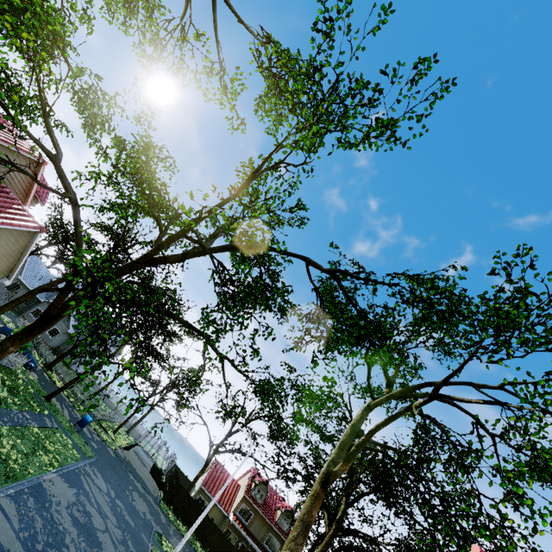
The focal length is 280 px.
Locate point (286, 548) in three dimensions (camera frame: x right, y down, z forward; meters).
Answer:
(0.62, 15.77, 16.00)

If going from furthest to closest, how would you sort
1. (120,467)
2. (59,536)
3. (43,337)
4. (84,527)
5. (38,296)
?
(38,296), (43,337), (120,467), (84,527), (59,536)

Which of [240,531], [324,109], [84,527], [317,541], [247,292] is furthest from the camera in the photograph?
[240,531]

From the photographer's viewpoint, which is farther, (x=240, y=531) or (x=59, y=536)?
(x=240, y=531)

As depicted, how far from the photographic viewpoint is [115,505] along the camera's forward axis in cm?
1747

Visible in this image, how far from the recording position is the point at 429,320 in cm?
745

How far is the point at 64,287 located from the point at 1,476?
8528 mm

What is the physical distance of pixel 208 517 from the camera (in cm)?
3141

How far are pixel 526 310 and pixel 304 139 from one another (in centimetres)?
1483

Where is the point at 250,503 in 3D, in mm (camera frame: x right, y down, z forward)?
(-3431, 30647, 37219)

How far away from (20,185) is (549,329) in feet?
107

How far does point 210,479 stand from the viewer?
38188mm

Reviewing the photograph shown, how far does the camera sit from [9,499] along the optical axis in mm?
9594

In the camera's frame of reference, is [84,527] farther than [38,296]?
No

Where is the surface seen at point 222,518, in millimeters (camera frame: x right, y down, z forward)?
(-6967, 31889, 36250)

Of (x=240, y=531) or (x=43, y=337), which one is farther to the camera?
(x=43, y=337)

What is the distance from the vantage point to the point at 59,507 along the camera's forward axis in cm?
1189

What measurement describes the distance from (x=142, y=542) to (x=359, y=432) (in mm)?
15491

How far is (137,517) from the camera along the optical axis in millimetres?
19375

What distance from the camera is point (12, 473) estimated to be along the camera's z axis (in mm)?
10820

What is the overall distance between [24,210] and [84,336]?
3328 cm

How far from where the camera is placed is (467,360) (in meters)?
14.6

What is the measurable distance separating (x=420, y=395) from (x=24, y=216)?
32.8 m
